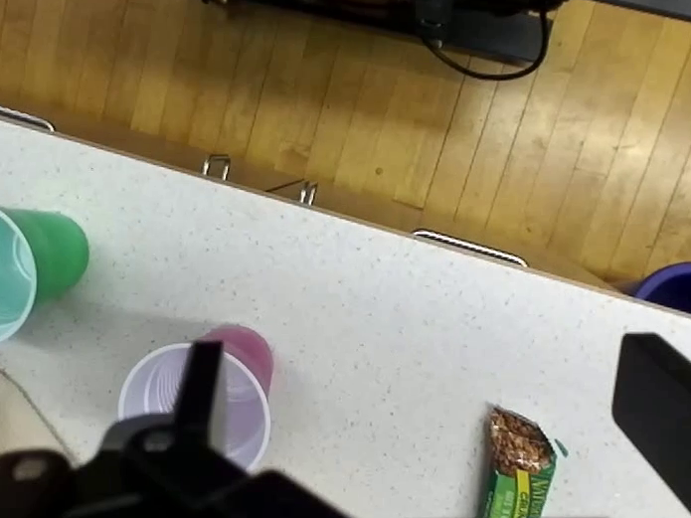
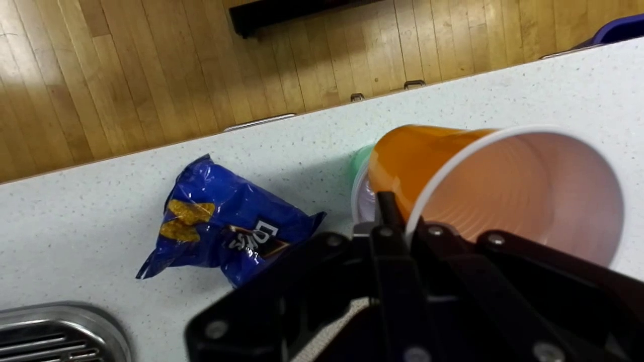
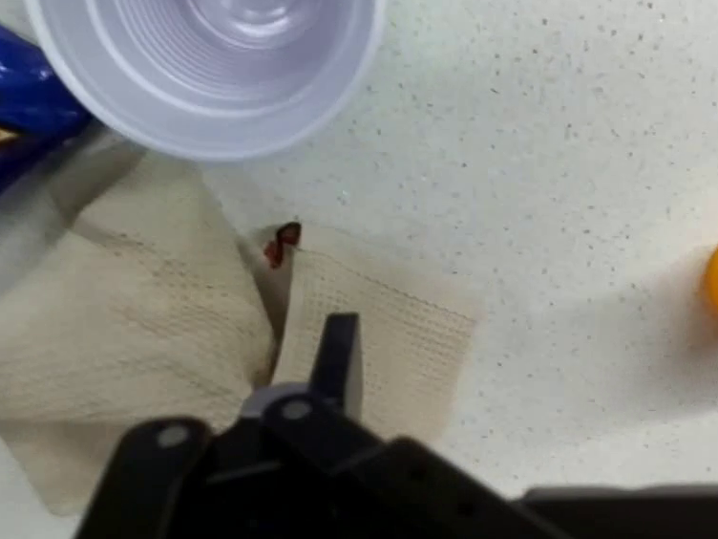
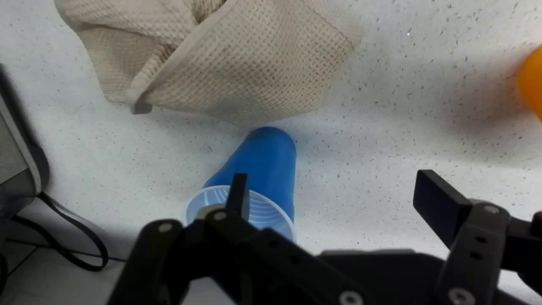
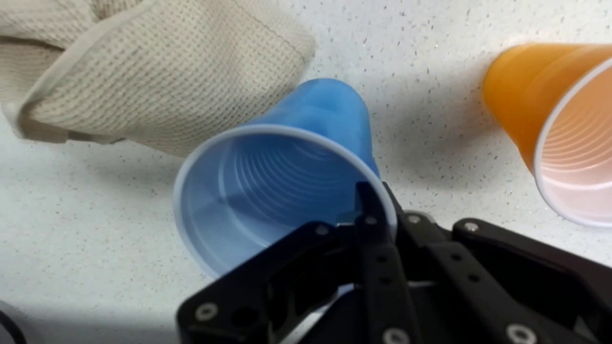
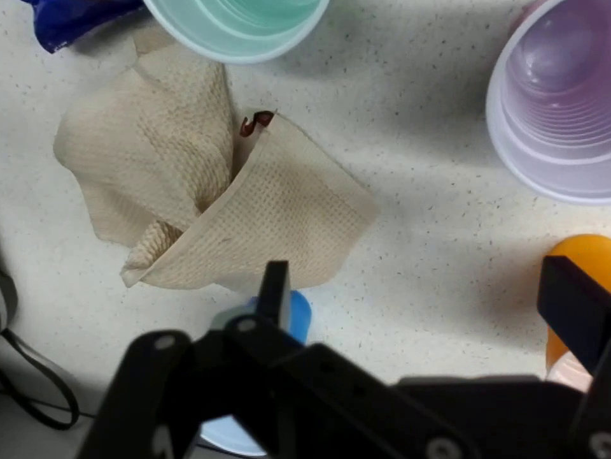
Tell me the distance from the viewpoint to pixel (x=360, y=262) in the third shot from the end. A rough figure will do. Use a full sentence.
The camera sees pixel (x=360, y=262) in the third shot from the end at a depth of 9cm.
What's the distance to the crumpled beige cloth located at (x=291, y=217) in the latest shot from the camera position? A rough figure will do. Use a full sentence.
As far as I can tell, the crumpled beige cloth located at (x=291, y=217) in the latest shot is 33cm from the camera.
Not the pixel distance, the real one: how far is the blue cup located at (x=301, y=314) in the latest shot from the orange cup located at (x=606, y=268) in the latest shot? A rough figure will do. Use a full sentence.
In the real scene, the blue cup located at (x=301, y=314) in the latest shot and the orange cup located at (x=606, y=268) in the latest shot are separated by 24cm, point to point.
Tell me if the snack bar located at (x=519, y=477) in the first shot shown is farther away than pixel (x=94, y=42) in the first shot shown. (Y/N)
N
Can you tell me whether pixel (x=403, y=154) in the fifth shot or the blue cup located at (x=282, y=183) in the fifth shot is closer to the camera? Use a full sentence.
Measured from the camera, the closer of pixel (x=403, y=154) in the fifth shot and the blue cup located at (x=282, y=183) in the fifth shot is the blue cup located at (x=282, y=183) in the fifth shot.
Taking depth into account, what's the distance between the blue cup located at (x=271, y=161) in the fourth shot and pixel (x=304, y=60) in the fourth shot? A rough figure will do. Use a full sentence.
The real-world distance between the blue cup located at (x=271, y=161) in the fourth shot and pixel (x=304, y=60) in the fourth shot is approximately 9cm.
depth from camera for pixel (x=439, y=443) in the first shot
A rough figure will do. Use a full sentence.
Relative to the camera, pixel (x=439, y=443) in the first shot sits at a depth of 53cm.
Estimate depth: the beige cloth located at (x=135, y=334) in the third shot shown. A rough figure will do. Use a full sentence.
The beige cloth located at (x=135, y=334) in the third shot shown sits 31cm from the camera.
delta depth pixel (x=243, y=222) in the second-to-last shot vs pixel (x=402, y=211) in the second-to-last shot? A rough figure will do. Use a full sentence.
Pixel (x=243, y=222) in the second-to-last shot is more remote from the camera than pixel (x=402, y=211) in the second-to-last shot by 5cm.
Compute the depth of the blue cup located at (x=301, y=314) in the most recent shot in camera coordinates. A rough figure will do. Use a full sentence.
The range from the camera to the blue cup located at (x=301, y=314) in the most recent shot is 41cm.
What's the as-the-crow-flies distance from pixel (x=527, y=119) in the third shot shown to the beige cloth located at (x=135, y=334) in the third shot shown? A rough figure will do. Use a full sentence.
Going straight from pixel (x=527, y=119) in the third shot shown to the beige cloth located at (x=135, y=334) in the third shot shown covers 21cm.
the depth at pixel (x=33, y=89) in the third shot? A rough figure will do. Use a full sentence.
Relative to the camera, pixel (x=33, y=89) in the third shot sits at a depth of 28cm.
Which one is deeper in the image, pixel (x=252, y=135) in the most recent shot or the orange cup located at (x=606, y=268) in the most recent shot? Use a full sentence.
Between the orange cup located at (x=606, y=268) in the most recent shot and pixel (x=252, y=135) in the most recent shot, the more distant from the lens is pixel (x=252, y=135) in the most recent shot.
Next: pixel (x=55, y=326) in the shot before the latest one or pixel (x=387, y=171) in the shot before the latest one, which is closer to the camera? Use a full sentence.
Of pixel (x=55, y=326) in the shot before the latest one and pixel (x=387, y=171) in the shot before the latest one, the camera is closer to pixel (x=387, y=171) in the shot before the latest one.
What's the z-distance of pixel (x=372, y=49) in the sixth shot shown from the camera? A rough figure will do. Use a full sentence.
The camera depth at pixel (x=372, y=49) in the sixth shot shown is 30cm.
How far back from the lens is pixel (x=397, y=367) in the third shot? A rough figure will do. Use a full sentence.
Pixel (x=397, y=367) in the third shot has a depth from the camera of 36cm.
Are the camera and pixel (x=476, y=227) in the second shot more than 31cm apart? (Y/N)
N
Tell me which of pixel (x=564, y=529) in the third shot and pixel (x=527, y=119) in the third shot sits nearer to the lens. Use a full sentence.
Checking pixel (x=564, y=529) in the third shot against pixel (x=527, y=119) in the third shot, the one with less depth is pixel (x=564, y=529) in the third shot.
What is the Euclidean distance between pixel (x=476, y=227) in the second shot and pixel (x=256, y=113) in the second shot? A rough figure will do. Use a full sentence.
In the real scene, pixel (x=476, y=227) in the second shot and pixel (x=256, y=113) in the second shot are separated by 109cm, point to point.
